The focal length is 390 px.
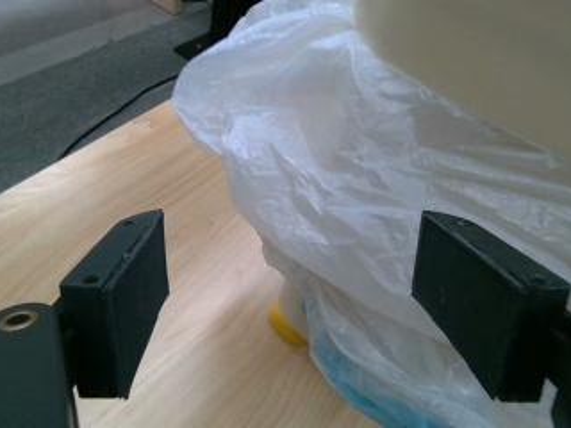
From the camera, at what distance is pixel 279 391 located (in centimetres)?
33.5

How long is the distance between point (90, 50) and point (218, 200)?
5.071 feet

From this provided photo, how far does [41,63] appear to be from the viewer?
1.496 m

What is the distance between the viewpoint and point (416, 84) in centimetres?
11.0

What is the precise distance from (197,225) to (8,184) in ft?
3.472

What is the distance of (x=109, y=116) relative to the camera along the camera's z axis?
1.386 meters

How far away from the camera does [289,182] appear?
0.122 metres

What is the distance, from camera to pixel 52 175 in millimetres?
418

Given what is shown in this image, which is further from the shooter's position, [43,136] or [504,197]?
[43,136]

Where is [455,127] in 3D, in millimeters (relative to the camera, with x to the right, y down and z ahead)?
(47, -24, 110)

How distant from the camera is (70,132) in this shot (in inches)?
51.47

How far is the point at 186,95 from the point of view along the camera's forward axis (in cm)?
13.4

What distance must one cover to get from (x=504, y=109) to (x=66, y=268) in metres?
0.378

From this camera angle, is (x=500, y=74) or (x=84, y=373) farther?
(x=500, y=74)

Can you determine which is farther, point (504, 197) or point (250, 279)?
point (250, 279)

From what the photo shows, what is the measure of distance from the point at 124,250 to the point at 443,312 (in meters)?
0.071

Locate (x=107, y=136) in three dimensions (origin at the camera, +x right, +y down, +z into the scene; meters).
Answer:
(-0.223, -0.097, 0.469)

